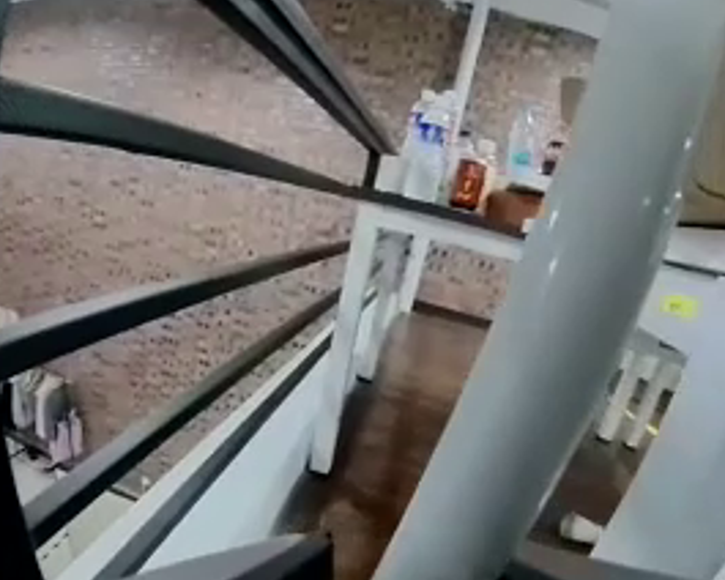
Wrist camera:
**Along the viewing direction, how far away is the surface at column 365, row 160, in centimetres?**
304 cm

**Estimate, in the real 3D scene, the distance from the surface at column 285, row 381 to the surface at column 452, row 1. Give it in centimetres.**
303 cm

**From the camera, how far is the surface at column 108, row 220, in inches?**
137 in

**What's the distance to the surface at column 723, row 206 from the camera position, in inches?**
7 in

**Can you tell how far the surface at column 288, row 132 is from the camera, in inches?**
122 in

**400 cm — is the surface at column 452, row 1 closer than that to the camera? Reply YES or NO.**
YES

